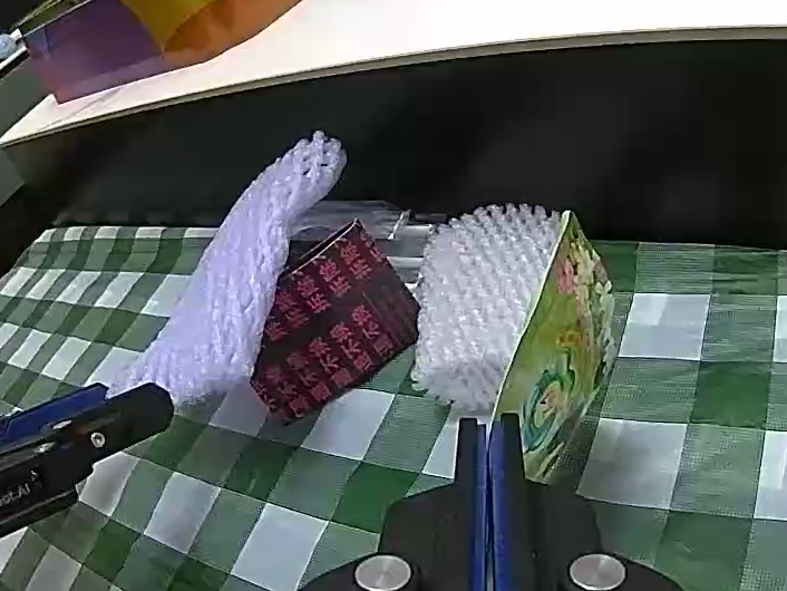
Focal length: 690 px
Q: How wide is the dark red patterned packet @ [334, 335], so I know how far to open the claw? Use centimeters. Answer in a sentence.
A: The estimated width of the dark red patterned packet @ [334, 335] is 7.2 cm.
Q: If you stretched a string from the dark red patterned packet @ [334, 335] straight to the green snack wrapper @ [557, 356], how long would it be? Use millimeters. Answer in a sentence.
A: In the real scene, the dark red patterned packet @ [334, 335] and the green snack wrapper @ [557, 356] are separated by 137 mm, point to point.
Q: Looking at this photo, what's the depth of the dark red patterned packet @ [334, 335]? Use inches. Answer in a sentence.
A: Relative to the camera, the dark red patterned packet @ [334, 335] sits at a depth of 10.5 in.
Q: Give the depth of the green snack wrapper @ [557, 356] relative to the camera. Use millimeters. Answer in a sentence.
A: The range from the camera to the green snack wrapper @ [557, 356] is 153 mm.
